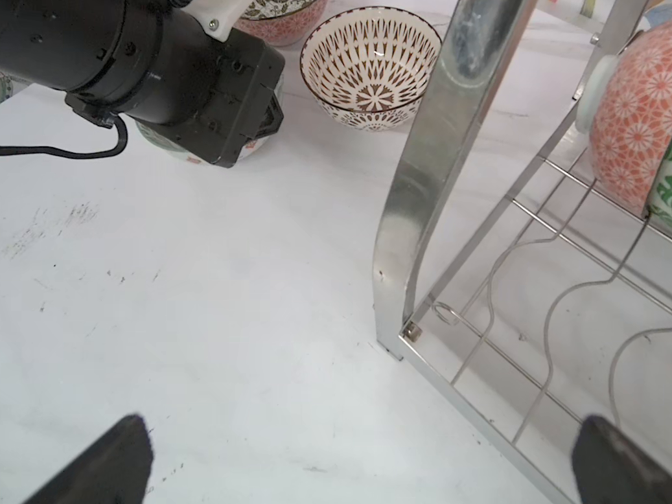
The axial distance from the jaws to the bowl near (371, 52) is 34.2 centimeters.
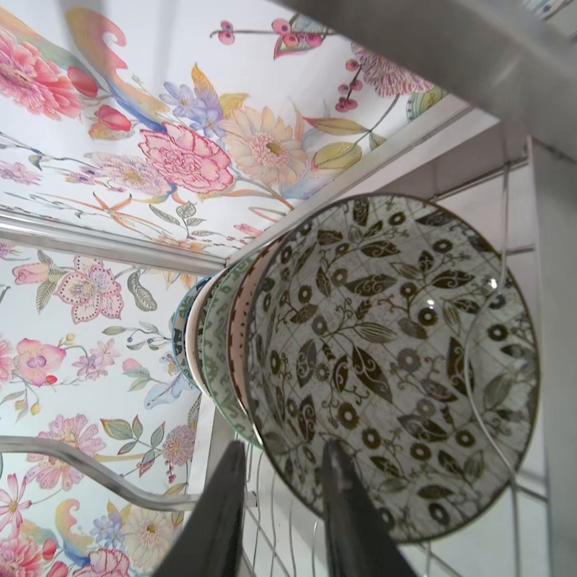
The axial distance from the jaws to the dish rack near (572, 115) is 4.1 centimeters.
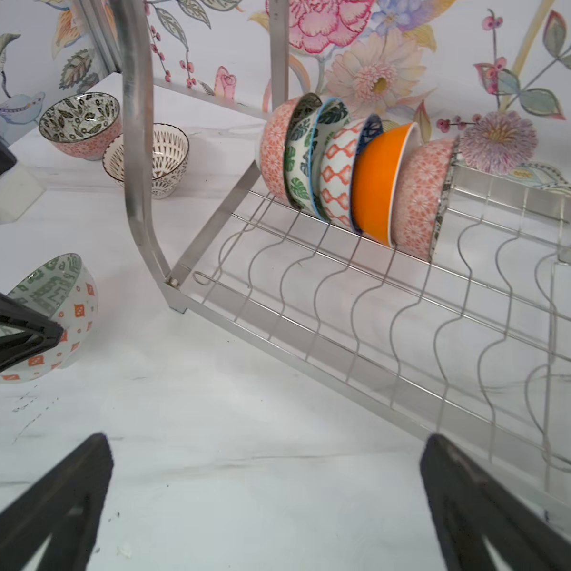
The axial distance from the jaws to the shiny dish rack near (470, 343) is 19.7 centimeters.
